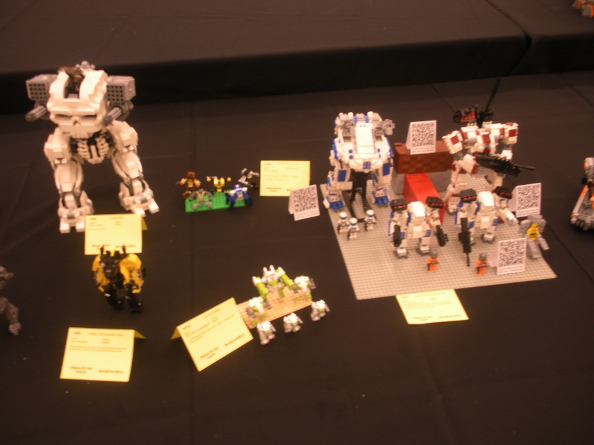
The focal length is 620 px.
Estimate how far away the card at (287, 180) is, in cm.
139.4
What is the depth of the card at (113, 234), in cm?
123.8
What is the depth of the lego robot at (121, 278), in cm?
108.6
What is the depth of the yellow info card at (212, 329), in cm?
102.7
